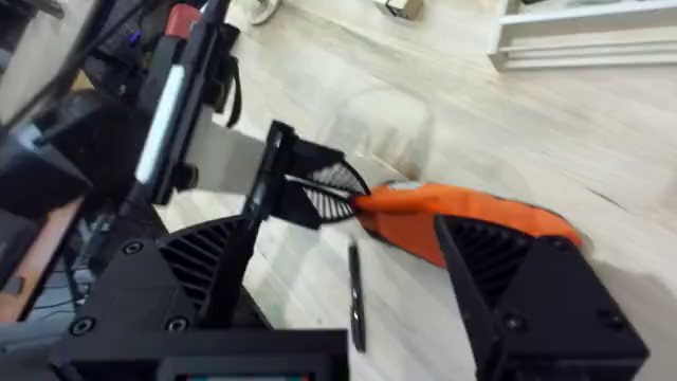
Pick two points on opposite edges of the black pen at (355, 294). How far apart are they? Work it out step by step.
Actual size ≈ 13.7 cm
Endpoints: (352, 238), (359, 351)
Apparent size = √((359 − 352)² + (351 − 238)²) = 113 px
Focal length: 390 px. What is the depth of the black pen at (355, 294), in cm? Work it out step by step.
Distance = focal length × actual size / apparent size = 390 × 13.7 / 113 = 47.3 cm
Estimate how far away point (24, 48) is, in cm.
235.1
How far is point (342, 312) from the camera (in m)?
0.498
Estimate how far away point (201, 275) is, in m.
0.135
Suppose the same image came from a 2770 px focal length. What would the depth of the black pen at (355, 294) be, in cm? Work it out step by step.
Distance = focal length × actual size / apparent size = 2770 × 13.7 / 113 = 335.8 cm
